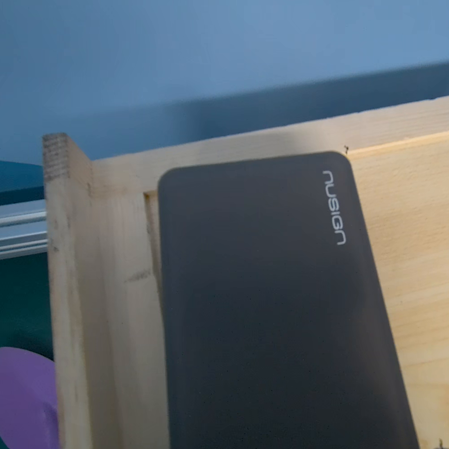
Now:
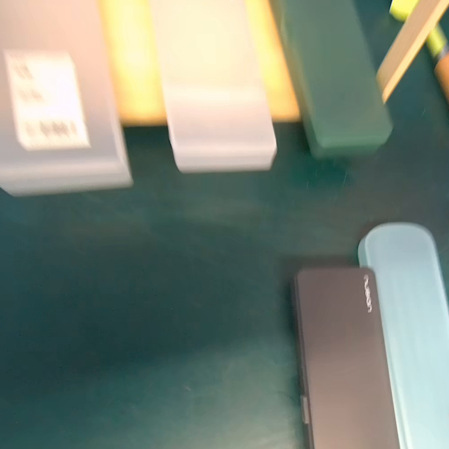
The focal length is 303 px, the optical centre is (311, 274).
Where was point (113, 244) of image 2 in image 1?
out of view
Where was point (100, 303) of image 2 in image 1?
out of view
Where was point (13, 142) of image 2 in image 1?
out of view
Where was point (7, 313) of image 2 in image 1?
out of view
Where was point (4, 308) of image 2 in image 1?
out of view
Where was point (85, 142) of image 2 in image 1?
out of view
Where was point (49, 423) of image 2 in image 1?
out of view
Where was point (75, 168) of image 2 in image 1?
out of view
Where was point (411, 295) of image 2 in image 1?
out of view
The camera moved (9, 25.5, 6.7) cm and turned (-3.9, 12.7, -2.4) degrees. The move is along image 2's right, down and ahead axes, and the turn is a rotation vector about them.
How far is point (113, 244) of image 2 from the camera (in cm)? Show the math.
Match in image 1: out of view, so can't triangulate
Depth: about 21.4 cm
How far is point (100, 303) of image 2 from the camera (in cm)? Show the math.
Match in image 1: out of view, so can't triangulate
Depth: about 20.5 cm
